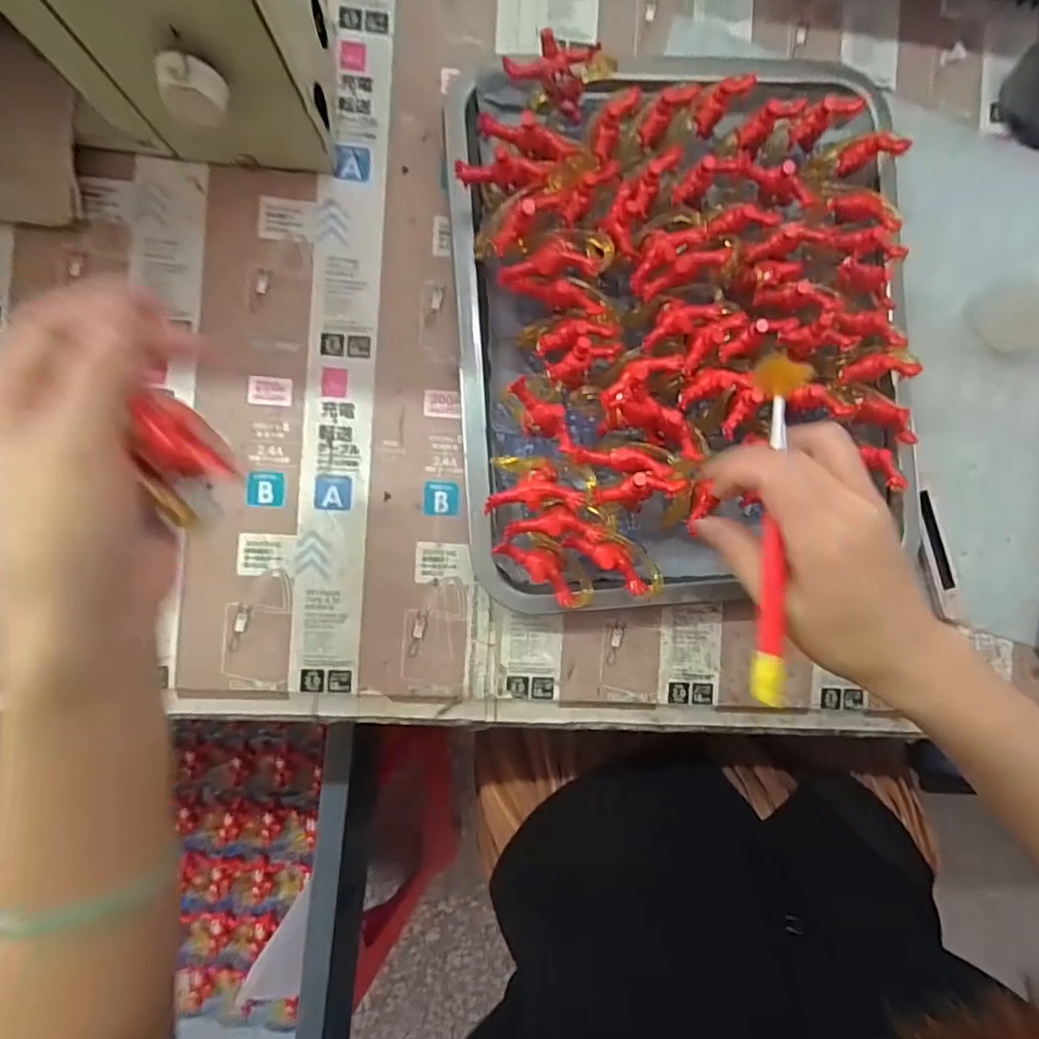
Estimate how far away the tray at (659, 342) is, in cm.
32.5
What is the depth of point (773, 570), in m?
0.234
